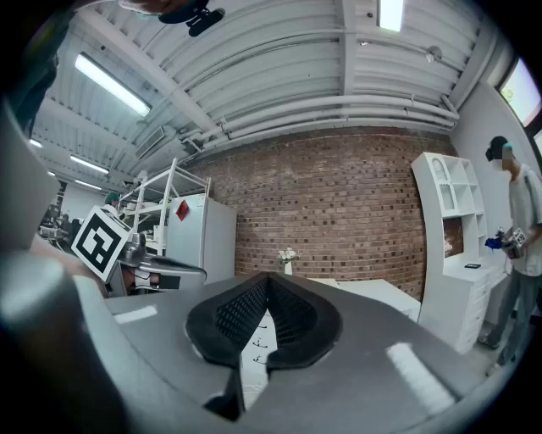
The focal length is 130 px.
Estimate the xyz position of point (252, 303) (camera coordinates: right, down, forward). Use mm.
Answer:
(-13, 64, 79)

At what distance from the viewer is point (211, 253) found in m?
1.041

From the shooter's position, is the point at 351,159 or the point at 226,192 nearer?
the point at 351,159

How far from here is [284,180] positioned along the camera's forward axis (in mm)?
1461

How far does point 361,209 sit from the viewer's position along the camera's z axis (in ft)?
3.741

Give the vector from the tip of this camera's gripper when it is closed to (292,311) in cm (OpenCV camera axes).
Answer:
(2.1, 1.0, -3.7)

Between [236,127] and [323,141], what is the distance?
115.7 centimetres

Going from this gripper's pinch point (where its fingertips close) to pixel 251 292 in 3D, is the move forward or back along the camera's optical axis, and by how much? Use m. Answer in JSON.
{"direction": "back", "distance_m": 0.027}

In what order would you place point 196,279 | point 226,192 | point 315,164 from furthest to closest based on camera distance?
1. point 226,192
2. point 315,164
3. point 196,279

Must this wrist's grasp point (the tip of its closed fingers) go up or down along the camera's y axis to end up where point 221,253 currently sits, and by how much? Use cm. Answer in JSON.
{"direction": "down", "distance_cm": 34.5}

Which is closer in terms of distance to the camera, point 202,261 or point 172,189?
point 202,261

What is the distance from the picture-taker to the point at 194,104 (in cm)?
119.9

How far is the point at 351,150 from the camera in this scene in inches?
50.25

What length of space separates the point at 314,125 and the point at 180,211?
6.023 feet

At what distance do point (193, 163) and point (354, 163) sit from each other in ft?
8.445

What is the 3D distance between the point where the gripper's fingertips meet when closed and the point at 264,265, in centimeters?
133.3

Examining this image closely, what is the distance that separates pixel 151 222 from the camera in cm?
166.9

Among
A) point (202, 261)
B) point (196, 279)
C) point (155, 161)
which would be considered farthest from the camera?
point (155, 161)

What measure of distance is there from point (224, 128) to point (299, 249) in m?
1.713

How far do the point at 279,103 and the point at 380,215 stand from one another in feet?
6.040

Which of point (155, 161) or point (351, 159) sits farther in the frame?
point (155, 161)

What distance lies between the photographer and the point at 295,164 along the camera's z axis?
1459 millimetres

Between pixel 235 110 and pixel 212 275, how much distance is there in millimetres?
2070

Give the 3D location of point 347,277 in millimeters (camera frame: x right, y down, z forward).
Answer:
(744, 623, 1058)

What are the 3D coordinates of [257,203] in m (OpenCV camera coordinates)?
(-0.154, -0.112, 1.505)

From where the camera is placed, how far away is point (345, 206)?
119.8 cm

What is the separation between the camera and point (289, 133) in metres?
1.582
